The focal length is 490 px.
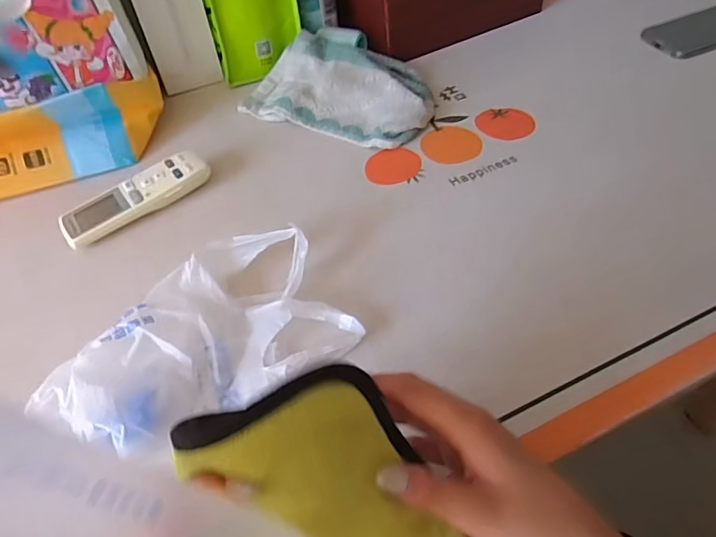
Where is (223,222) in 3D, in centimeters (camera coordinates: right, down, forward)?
(-13.4, -4.6, 49.3)

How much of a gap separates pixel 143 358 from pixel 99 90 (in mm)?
321

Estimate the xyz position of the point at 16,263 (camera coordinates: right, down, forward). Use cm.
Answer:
(-32.3, -0.4, 46.7)

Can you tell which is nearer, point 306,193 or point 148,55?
point 306,193

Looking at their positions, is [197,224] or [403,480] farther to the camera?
[197,224]

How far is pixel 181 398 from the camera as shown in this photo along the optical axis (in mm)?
357

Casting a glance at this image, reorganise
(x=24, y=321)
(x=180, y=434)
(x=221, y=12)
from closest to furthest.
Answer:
1. (x=180, y=434)
2. (x=24, y=321)
3. (x=221, y=12)

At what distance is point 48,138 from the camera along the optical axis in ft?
1.791

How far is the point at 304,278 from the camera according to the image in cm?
43.6

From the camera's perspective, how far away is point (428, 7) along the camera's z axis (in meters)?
0.620

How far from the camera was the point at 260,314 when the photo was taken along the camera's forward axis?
39.8 cm

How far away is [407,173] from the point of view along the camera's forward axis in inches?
20.36

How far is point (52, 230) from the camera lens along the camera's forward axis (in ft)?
1.642

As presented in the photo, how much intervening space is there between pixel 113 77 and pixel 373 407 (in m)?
0.526

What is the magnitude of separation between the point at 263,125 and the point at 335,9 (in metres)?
0.212

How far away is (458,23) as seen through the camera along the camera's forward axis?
0.660 metres

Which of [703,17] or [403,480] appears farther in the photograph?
[703,17]

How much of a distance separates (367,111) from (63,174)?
34.9cm

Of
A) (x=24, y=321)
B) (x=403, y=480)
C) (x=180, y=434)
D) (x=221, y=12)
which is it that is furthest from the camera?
(x=221, y=12)

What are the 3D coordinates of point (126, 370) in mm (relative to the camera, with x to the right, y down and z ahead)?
(-169, 74, 359)

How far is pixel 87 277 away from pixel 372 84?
0.375 metres

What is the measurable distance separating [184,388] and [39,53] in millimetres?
414

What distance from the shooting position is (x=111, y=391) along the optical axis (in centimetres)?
34.3
